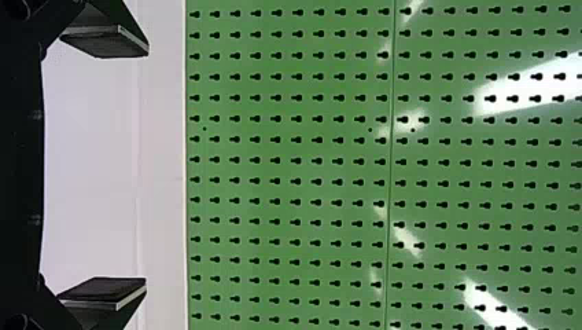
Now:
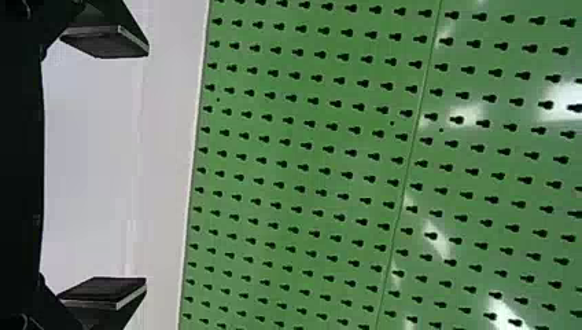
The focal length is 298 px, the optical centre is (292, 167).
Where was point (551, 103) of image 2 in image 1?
[494, 97]
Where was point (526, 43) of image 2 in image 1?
[466, 50]
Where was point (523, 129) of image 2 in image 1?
[478, 121]
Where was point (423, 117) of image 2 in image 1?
[396, 121]
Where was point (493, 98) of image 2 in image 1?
[449, 98]
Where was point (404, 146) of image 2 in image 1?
[383, 148]
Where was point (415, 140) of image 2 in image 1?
[392, 142]
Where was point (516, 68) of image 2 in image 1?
[463, 71]
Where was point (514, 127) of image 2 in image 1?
[470, 120]
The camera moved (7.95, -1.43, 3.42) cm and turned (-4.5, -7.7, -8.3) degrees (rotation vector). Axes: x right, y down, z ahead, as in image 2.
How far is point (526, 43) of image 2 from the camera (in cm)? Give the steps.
Match in image 1: (466, 50)
Lens distortion: small
With the camera's turn undone = (466, 50) rotated by (4.5, 7.7, 8.3) degrees = (552, 42)
Shift in x = 552 − 526 = 26 px
Pixels from centre = 552 − 292 = 260 px
Depth = (focal length × move right − pixels from centre × move ahead) ÷ shift = (298 × 7.95 − 260 × 3.42) ÷ 26 = (2369.1 − 889.2) ÷ 26 = 1479.9 ÷ 26 = 56.9 cm
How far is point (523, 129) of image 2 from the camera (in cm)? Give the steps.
Match in image 1: (478, 121)
Lens distortion: small
With the camera's turn undone = (478, 121) rotated by (4.5, 7.7, 8.3) degrees = (549, 125)
Shift in x = 549 − 523 = 26 px
Pixels from centre = 549 − 292 = 257 px
Depth = (focal length × move right − pixels from centre × move ahead) ÷ shift = (298 × 7.95 − 257 × 3.42) ÷ 26 = (2369.1 − 878.94) ÷ 26 = 1490.16 ÷ 26 = 57.3 cm
